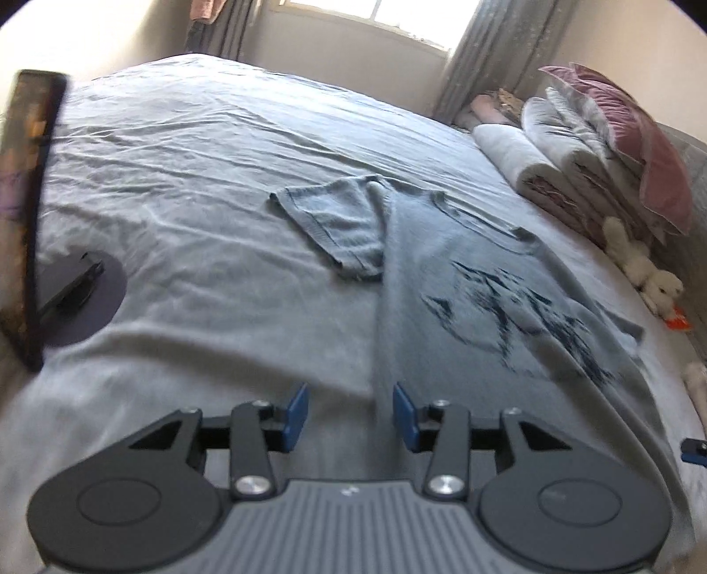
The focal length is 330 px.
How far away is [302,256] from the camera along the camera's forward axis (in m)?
0.259

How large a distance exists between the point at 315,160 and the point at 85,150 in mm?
324

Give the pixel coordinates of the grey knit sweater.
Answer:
(464, 283)

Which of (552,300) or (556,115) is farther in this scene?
(556,115)

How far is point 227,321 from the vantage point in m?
0.189

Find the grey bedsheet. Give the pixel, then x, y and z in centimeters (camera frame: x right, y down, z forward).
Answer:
[199,199], at (-13.7, -10.2, 26.9)

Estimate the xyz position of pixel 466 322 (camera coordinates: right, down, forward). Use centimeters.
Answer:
(9.7, 1.0, 26.2)

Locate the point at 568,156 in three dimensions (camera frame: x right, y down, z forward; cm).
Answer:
(56.7, -39.7, 64.5)

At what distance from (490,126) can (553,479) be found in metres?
1.313

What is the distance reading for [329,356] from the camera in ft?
0.643

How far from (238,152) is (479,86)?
7.314ft

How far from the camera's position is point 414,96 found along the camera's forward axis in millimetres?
1969

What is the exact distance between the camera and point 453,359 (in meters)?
0.227

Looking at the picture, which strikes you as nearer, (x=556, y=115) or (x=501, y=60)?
(x=556, y=115)

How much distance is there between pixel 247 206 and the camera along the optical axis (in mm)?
287

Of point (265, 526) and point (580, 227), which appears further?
point (580, 227)

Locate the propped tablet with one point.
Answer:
(27, 212)

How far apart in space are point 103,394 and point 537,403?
0.288 meters

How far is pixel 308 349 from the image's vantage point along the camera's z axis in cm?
19.4

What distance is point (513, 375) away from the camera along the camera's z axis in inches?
9.21
